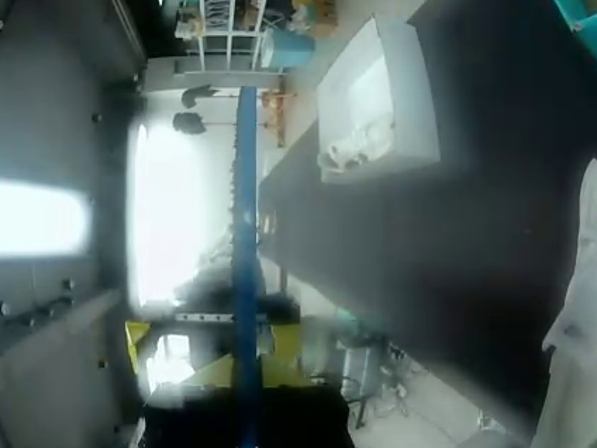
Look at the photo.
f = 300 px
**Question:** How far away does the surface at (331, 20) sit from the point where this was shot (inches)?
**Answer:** Roughly 100.1 inches.

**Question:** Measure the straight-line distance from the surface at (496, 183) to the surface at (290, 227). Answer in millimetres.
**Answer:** Roughly 1318 millimetres.

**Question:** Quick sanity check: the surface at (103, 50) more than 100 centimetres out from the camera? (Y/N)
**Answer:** Y.

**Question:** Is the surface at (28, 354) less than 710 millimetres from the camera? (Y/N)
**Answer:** N.

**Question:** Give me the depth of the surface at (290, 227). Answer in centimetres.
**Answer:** Roughly 163.1 centimetres.

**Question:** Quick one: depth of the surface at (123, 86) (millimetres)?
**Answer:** Roughly 4247 millimetres.

